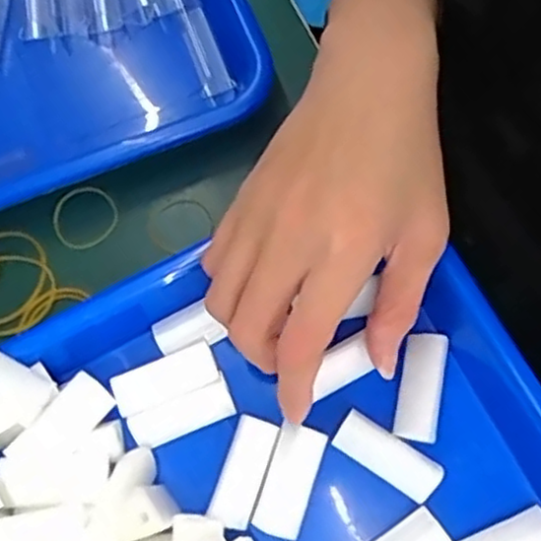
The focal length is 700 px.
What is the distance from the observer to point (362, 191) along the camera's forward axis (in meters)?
0.261

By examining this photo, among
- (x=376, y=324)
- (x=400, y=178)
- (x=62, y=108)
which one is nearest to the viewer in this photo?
(x=400, y=178)

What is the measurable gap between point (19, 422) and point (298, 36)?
24.2 centimetres

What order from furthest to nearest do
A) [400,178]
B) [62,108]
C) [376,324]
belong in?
[62,108], [376,324], [400,178]

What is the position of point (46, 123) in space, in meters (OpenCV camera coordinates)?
(-0.117, -0.077, 0.364)

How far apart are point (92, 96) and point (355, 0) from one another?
5.93 inches

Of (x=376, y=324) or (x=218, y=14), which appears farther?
(x=218, y=14)

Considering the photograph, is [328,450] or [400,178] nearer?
[400,178]

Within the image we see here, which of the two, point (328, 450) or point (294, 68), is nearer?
point (328, 450)

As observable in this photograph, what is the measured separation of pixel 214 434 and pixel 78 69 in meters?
0.213

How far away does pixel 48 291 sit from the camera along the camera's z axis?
345mm

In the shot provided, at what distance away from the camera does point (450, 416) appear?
0.308 meters

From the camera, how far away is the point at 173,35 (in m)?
0.382

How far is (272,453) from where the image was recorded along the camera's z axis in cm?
30.8

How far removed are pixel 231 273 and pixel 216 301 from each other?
0.014 m

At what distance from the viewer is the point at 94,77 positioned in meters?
0.379

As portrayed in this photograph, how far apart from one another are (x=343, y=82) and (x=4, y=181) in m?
0.168

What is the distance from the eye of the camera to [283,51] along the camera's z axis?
384 millimetres

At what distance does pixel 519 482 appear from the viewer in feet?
0.996

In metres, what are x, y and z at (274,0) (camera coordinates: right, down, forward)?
(0.002, -0.148, 0.381)

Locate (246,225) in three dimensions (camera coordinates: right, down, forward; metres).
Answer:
(-0.010, -0.018, 0.284)

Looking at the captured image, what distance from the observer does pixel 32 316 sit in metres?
0.343

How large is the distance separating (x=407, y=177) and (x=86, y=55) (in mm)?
209
